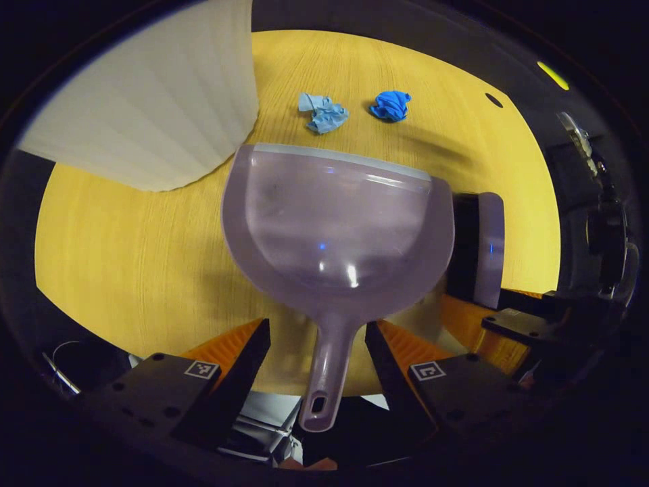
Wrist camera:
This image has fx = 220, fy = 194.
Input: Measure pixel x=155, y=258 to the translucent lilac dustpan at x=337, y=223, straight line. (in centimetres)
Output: Around 17.3 cm.
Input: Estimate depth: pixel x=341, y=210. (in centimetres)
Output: Around 15.2 cm.
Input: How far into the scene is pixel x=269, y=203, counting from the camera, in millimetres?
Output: Around 147 mm.
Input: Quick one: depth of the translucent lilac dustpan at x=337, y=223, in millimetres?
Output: Around 152 mm.
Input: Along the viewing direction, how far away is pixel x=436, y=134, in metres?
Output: Around 0.189 m.
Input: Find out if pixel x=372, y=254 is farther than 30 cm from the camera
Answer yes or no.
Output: No.
